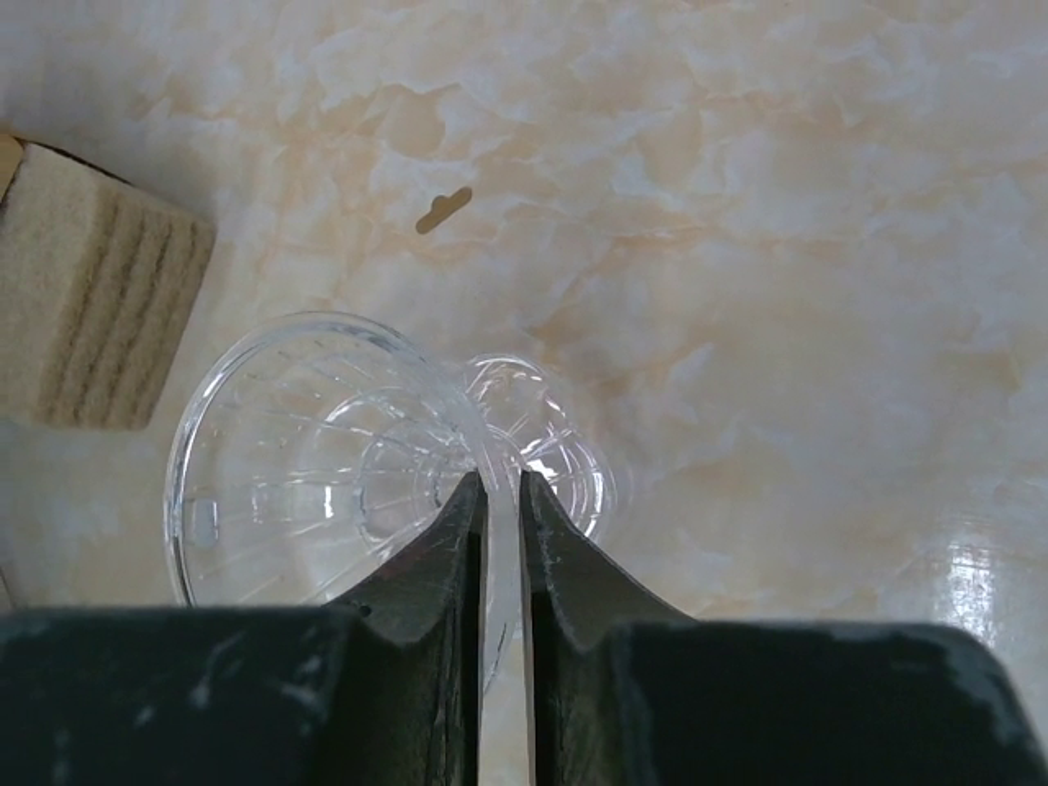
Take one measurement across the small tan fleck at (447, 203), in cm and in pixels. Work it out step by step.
Actual span: about 2.4 cm
Opposite edges: (417, 226), (469, 187)
Span in the image = sqrt((469 - 417)^2 + (226 - 187)^2) = 65 px
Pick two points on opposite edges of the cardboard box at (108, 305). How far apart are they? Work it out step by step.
Actual span: about 10.1 cm
Opposite edges: (108, 176), (108, 429)
Span in the image = 429 - 176 = 253 px
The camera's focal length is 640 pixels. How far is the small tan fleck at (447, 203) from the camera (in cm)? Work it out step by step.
Depth = focal length * actual span / span in the image = 640 * 2.4 / 65 = 23.6 cm
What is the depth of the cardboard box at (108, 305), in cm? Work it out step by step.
Depth = focal length * actual span / span in the image = 640 * 10.1 / 253 = 25.5 cm
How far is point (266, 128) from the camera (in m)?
0.265
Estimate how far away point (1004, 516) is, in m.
0.176
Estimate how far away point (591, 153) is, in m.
0.219
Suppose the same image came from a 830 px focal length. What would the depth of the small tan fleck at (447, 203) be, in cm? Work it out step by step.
Depth = focal length * actual span / span in the image = 830 * 2.4 / 65 = 30.6 cm
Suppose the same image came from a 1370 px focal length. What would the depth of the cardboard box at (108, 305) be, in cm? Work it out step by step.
Depth = focal length * actual span / span in the image = 1370 * 10.1 / 253 = 54.7 cm
